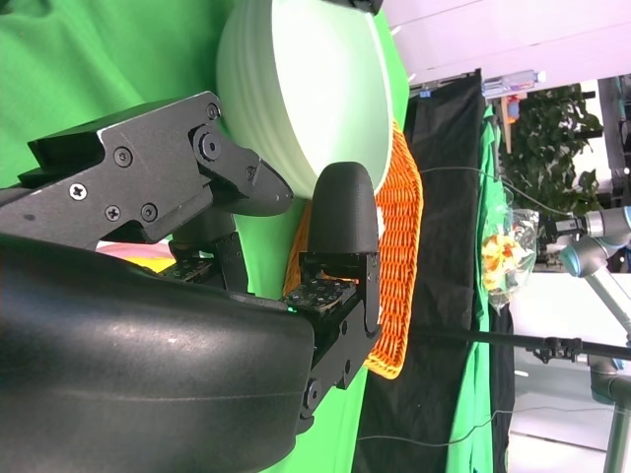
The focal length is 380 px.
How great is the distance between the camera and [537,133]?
14.413 ft

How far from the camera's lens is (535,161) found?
438.5 cm

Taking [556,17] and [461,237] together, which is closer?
[461,237]

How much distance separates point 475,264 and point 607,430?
3.530ft

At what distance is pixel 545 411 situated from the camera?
1550 millimetres

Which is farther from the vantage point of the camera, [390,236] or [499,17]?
[499,17]

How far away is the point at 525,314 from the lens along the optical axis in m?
1.856

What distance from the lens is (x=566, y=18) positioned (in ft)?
7.110

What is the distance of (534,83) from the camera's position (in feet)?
3.913

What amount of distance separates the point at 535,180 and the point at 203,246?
4923 mm

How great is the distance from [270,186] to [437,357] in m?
0.839

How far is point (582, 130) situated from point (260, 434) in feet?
17.567

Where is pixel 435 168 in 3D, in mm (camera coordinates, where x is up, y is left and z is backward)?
(198, -335, -1117)

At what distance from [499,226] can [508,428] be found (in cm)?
62.9

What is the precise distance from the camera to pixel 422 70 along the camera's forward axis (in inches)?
110.02

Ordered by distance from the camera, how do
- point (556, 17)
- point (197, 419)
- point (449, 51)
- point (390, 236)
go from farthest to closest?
point (449, 51) → point (556, 17) → point (390, 236) → point (197, 419)

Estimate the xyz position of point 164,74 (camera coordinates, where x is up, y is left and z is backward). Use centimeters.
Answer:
(11.6, 11.2, -27.3)

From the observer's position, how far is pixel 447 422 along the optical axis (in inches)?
31.37

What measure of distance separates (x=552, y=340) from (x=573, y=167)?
14.280ft

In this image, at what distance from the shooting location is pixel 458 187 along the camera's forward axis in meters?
1.056

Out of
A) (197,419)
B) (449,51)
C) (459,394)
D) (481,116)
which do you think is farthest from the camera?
(449,51)

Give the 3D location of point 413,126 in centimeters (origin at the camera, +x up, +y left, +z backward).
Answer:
(34.7, -29.7, -121.7)
